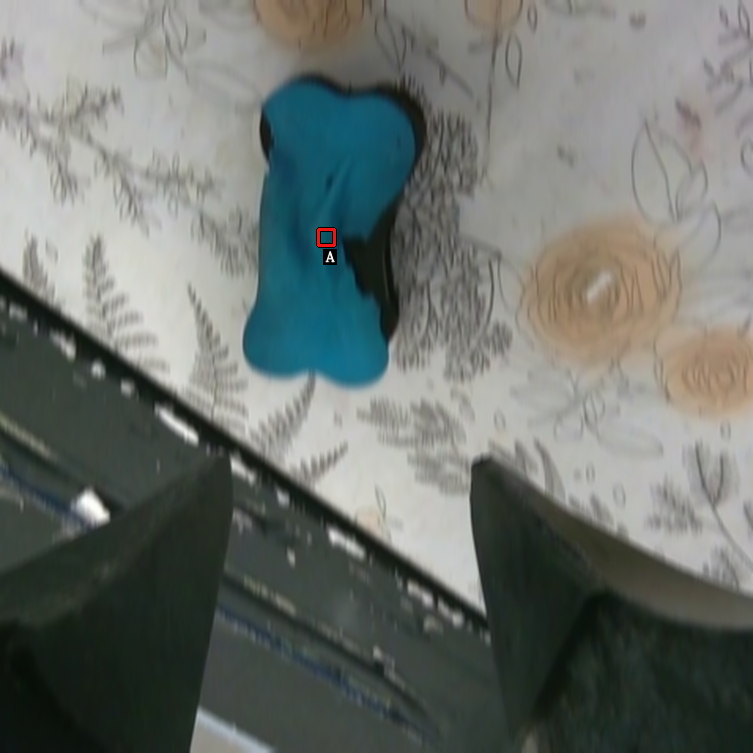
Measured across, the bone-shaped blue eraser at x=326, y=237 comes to 31 millimetres.
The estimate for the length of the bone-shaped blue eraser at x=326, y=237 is 69 millimetres.
